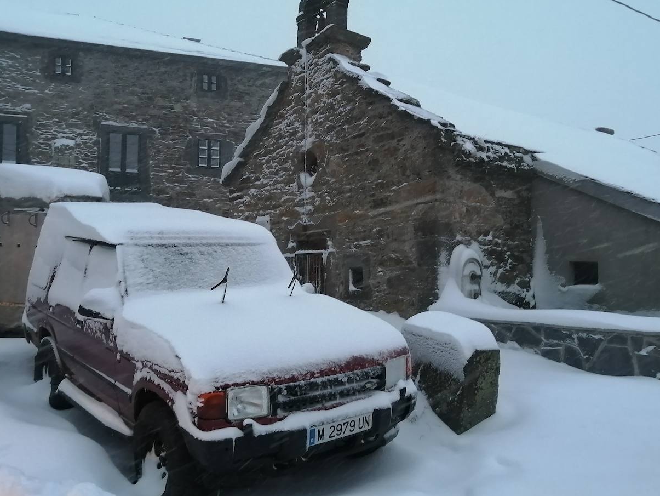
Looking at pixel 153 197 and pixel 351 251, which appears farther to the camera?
pixel 153 197

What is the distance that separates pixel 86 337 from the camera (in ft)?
13.4

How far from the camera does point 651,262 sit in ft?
23.4

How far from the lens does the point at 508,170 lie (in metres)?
8.34

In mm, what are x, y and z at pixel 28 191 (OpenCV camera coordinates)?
(-4460, -845, 7897)

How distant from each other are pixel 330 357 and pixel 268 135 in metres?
8.50

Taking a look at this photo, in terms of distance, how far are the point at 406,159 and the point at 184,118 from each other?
14.7 meters

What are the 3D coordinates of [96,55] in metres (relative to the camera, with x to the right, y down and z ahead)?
(-8.51, -7.04, 19.40)

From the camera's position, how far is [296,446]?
3032 millimetres

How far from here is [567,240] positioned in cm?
813

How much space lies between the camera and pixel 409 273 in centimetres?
816

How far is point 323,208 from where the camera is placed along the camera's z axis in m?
9.78

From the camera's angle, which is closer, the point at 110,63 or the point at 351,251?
the point at 351,251

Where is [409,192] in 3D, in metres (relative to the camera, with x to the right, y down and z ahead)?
(1.24, -0.87, 8.21)

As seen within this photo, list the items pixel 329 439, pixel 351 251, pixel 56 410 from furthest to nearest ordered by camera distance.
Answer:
1. pixel 351 251
2. pixel 56 410
3. pixel 329 439

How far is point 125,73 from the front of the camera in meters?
19.7

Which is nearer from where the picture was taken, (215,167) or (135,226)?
(135,226)

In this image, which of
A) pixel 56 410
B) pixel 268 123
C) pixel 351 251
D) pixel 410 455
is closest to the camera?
pixel 410 455

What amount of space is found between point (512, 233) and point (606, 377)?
3590 mm

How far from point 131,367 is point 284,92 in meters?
8.34

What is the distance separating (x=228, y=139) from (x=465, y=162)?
15042 millimetres

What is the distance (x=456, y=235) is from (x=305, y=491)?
17.0 ft

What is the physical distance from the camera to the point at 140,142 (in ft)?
66.4
